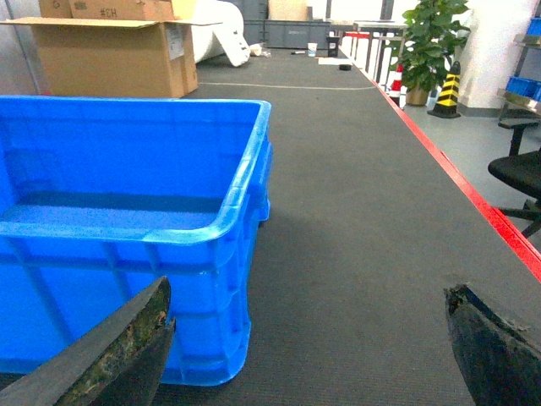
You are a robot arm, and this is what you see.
Which is nearer in depth, the surface at column 402, row 114 or the box at column 101, row 288? Use a full sentence. Answer: Comparing how far the surface at column 402, row 114 and the box at column 101, row 288 are from the camera, the nearer is the box at column 101, row 288.
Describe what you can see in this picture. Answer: An empty blue plastic bin sits on a dark grey surface at the left, with two dark gripper fingers showing at the bottom corners. Farther back are cardboard boxes, a leafy green plant and a black and yellow post. Part of a black chair shows at the right edge.
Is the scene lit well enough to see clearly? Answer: Yes, the scene is brightly and evenly lit, with good visibility.
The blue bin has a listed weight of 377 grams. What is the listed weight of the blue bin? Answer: The blue bin's listed weight is 377 grams.
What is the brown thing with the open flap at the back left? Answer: A cardboard box
